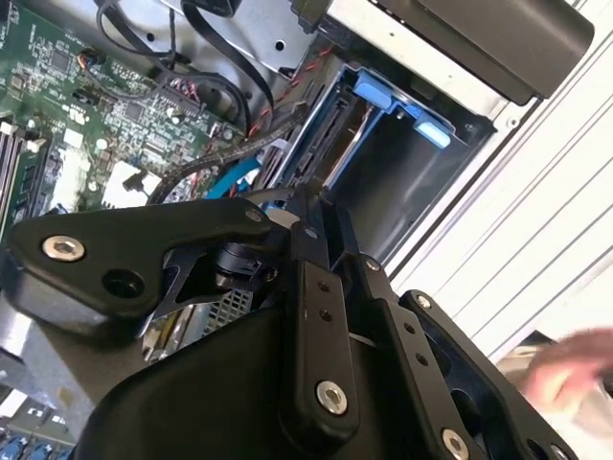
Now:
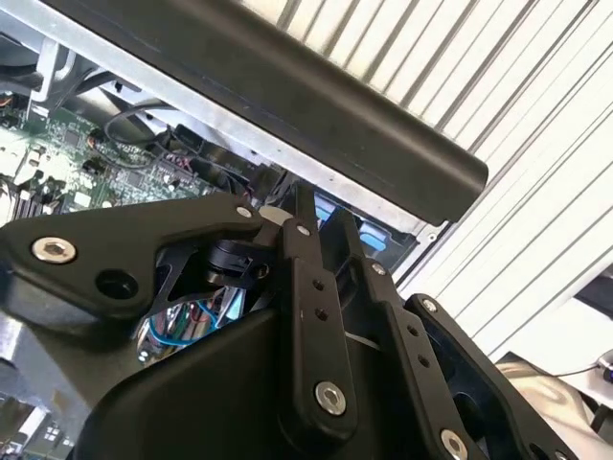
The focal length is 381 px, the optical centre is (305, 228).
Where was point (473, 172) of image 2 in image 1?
[575, 28]
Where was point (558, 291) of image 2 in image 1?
[604, 252]
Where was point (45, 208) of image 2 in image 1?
[30, 144]
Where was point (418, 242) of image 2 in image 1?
[494, 131]
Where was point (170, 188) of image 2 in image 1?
[174, 122]
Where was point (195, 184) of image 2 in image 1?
[203, 119]
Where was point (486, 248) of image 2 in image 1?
[526, 200]
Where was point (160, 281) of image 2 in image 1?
on the gripper
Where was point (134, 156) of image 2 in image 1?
[133, 84]
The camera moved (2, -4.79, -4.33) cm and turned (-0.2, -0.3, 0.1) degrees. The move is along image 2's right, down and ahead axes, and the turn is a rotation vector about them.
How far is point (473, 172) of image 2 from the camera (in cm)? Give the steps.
Match in image 1: (575, 28)
Lens distortion: small
With the camera's turn undone = (575, 28) rotated by (0.2, 0.3, -0.1) degrees = (578, 25)
Parallax in y = 25 - 172 = -147 px
Pixels from centre = 25 - 228 = -203 px
Depth = (focal length * move down - pixels from centre * move ahead) / parallax = (381 * (-4.79) - (-203) * (-4.33)) / (-147) = (-1824.99 - 878.99) / (-147) = -2703.98 / (-147) = 18.4 cm
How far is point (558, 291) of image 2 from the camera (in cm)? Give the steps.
Match in image 1: (604, 252)
Lens distortion: small
With the camera's turn undone = (604, 252) rotated by (0.2, 0.3, -0.1) degrees = (607, 250)
Parallax in x = 607 - 558 = 49 px
Pixels from centre = 607 - 305 = 302 px
Depth = (focal length * move right - pixels from centre * move ahead) / parallax = (381 * 2 - 302 * (-4.33)) / 49 = (762 - (-1307.66)) / 49 = 2069.66 / 49 = 42.2 cm
